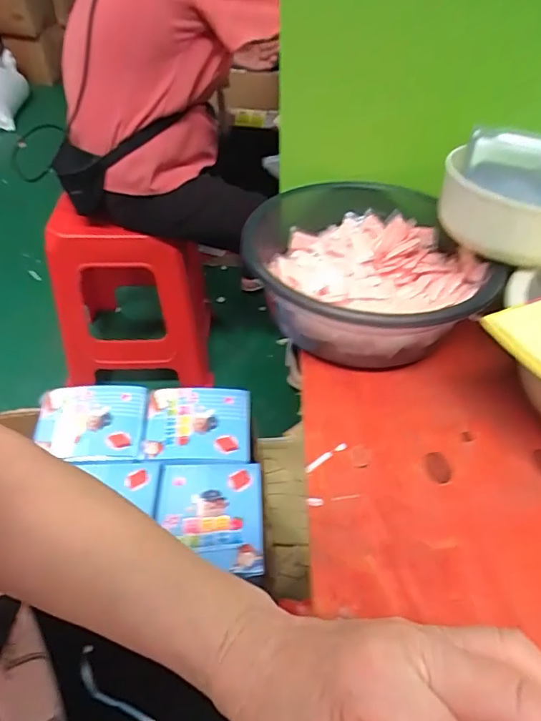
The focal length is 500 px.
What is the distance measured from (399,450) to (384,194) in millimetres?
321

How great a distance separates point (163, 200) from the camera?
1025 mm

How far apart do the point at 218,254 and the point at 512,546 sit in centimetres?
143.7

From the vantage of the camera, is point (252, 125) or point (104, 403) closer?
point (104, 403)

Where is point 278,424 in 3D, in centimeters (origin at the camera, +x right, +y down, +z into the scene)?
(2.0, 16.7, 130.0)

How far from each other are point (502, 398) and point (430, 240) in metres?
0.204

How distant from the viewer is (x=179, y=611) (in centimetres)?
23.4

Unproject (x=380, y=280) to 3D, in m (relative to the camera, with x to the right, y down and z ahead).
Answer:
(0.128, -0.093, 0.579)

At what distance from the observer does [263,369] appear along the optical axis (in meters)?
1.428

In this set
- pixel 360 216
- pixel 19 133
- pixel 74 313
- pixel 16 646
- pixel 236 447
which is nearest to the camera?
pixel 16 646

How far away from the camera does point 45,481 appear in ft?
0.924

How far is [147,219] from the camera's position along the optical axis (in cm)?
104.1

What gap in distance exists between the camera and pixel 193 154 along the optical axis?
1.009 m

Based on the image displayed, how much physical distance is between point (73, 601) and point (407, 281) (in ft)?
1.514

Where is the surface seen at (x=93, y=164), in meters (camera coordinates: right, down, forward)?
(-0.346, -0.384, 0.973)

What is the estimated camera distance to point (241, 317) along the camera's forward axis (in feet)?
5.240

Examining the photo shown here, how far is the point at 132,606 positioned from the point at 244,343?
1.264 metres

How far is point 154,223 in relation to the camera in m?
1.048

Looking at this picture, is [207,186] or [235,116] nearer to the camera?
[207,186]

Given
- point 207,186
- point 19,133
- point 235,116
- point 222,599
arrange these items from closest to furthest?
point 222,599
point 207,186
point 235,116
point 19,133

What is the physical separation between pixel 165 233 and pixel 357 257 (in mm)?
590

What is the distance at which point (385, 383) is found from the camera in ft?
1.690

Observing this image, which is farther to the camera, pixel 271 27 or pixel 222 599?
pixel 271 27
